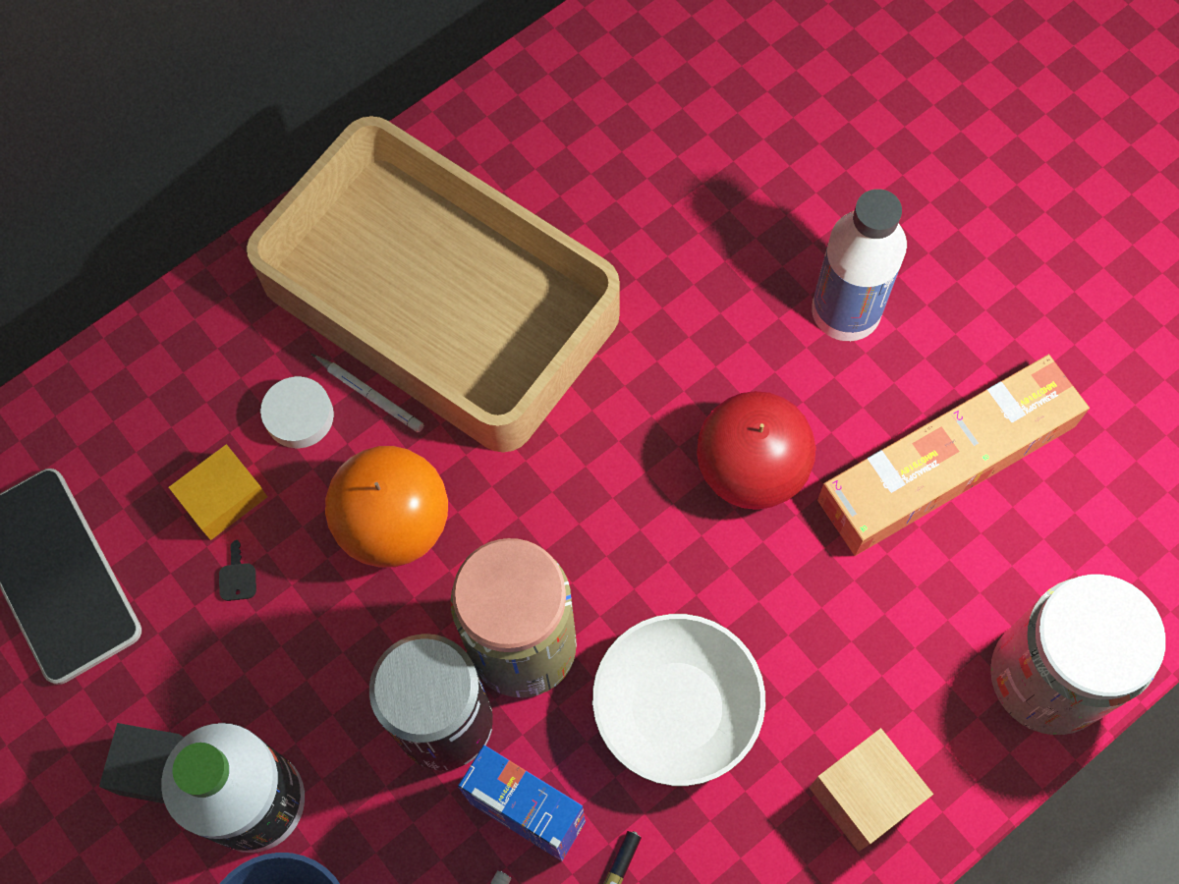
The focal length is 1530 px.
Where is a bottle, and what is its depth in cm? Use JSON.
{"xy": [232, 789], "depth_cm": 90.3}
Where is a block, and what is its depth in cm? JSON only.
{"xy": [218, 492], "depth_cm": 107.1}
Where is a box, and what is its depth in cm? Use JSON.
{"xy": [523, 802], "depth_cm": 93.0}
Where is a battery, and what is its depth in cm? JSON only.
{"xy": [623, 858], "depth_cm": 99.3}
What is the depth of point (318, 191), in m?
1.142
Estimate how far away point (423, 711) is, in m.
0.917
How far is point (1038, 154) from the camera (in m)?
1.181
